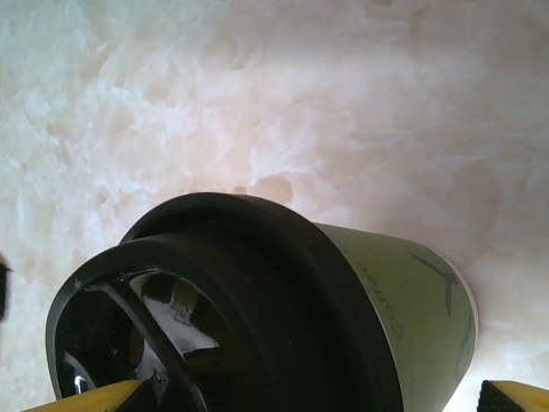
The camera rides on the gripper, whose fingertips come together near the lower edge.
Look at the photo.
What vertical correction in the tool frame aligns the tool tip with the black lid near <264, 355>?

23 mm up

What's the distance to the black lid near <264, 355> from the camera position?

73 mm

